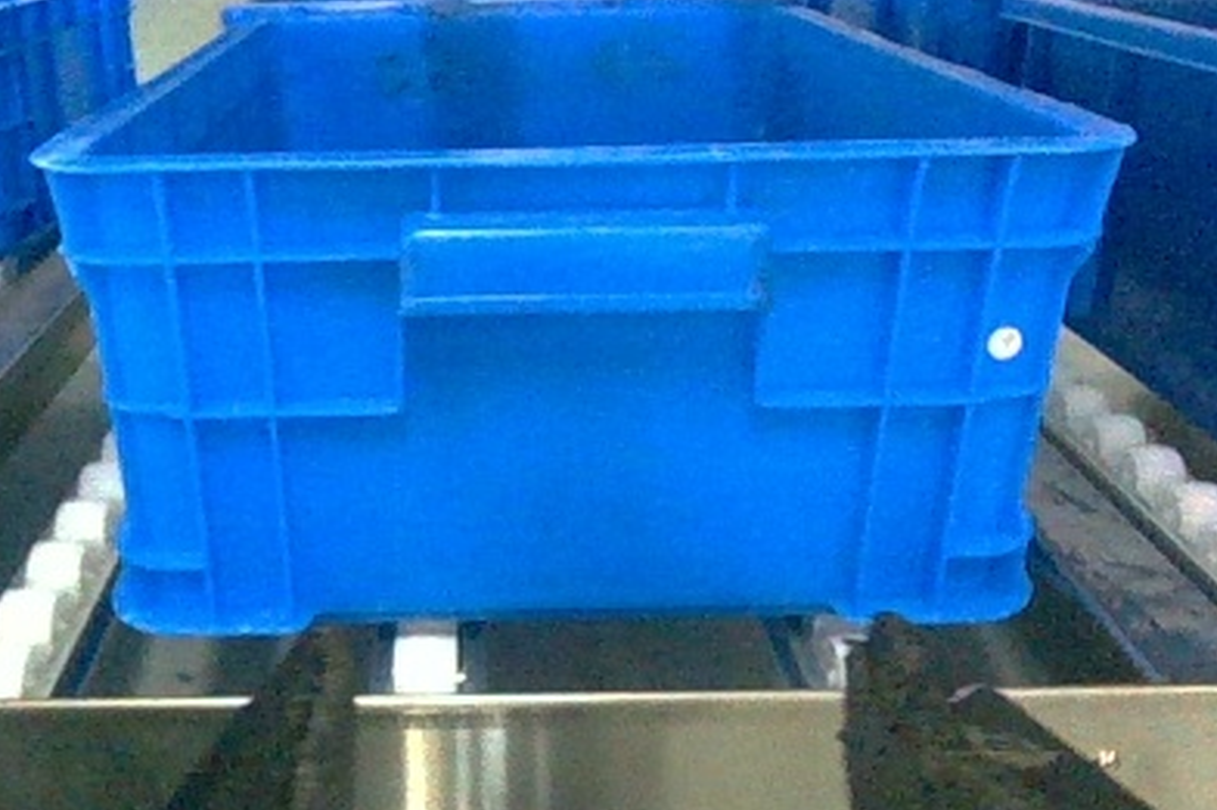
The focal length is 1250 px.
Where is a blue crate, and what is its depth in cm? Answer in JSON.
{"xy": [600, 302], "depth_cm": 35.3}
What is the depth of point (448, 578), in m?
0.411
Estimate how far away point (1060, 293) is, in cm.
37.6
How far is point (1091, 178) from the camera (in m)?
0.357
